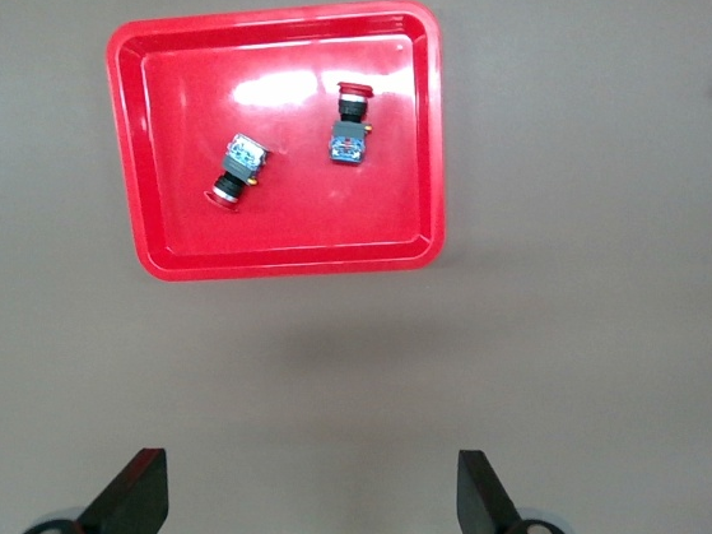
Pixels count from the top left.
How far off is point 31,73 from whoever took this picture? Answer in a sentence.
The distance from the camera to point 31,73 is 0.517 m.

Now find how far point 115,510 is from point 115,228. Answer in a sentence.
The 3D distance between point 115,228 and point 115,510 comes to 0.498 m.

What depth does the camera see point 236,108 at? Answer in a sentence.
The distance between the lens and point 236,108 is 0.522 m.

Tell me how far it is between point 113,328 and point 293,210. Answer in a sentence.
Point 113,328 and point 293,210 sit about 0.259 m from each other.

